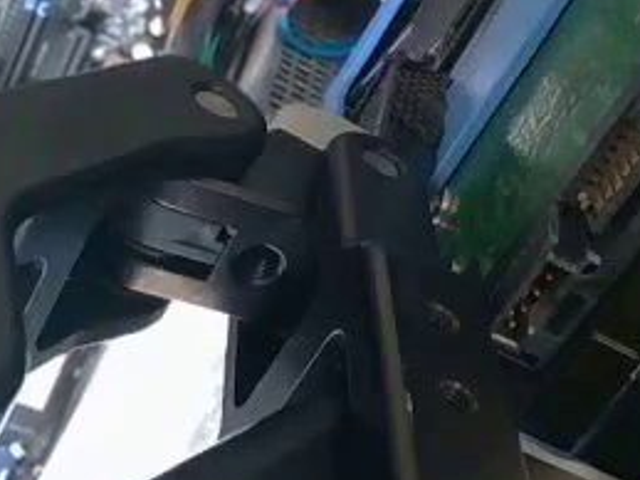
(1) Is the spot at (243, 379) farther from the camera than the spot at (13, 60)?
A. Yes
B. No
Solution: B
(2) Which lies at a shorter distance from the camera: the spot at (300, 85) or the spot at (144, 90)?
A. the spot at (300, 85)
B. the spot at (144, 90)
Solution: B
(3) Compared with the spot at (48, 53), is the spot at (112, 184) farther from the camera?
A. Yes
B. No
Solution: B
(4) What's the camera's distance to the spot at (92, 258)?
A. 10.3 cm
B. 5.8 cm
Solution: A
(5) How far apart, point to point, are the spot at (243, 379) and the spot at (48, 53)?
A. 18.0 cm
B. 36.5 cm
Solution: B
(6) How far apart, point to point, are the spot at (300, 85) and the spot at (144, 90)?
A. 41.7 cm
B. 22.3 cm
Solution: B
